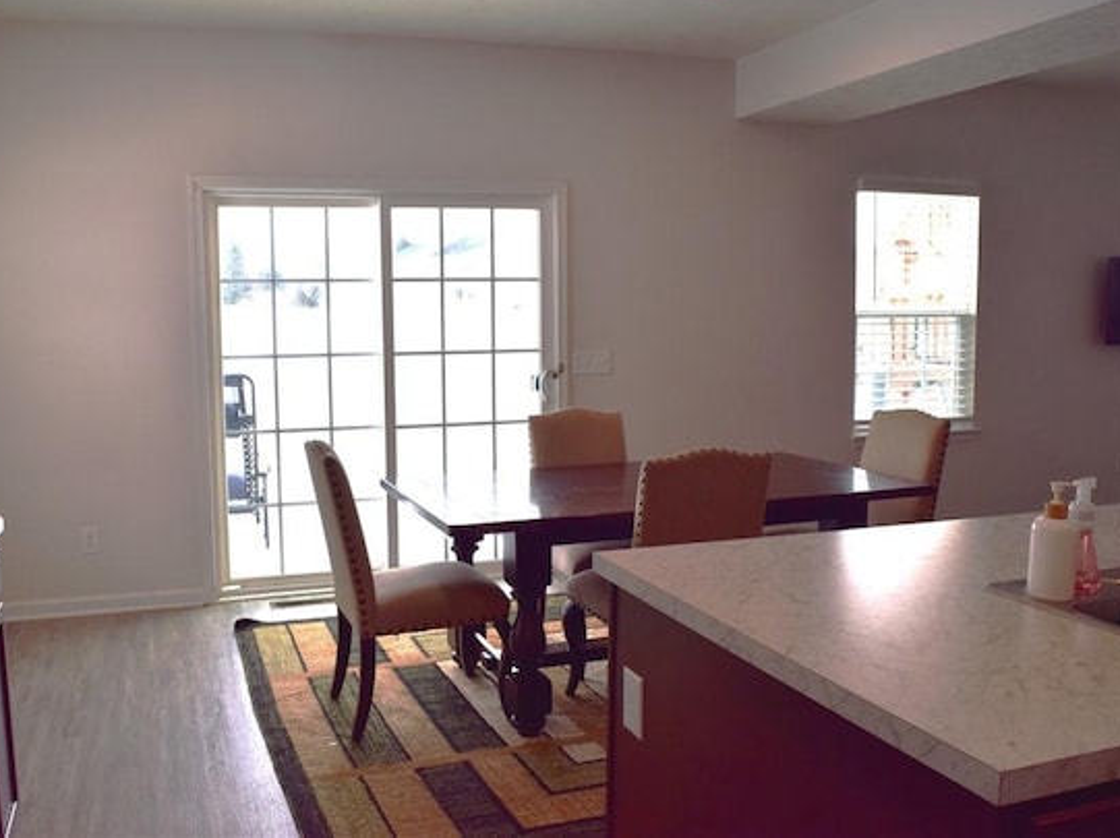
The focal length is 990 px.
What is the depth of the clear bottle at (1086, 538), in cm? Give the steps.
Edges: (1082, 477), (1086, 598)
Actual span ≈ 18.4 cm
Span in the image = sqrt((1086 - 1082)^2 + (598 - 477)^2) = 121 px
Distance from the camera = focal length * actual span / span in the image = 990 * 18.4 / 121 = 150.5 cm
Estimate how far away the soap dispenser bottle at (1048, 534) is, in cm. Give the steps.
Edges: (1058, 481), (1048, 602)
Actual span ≈ 18.3 cm
Span in the image = sqrt((1058 - 1048)^2 + (602 - 481)^2) = 121 px
Distance from the camera = focal length * actual span / span in the image = 990 * 18.3 / 121 = 149.7 cm
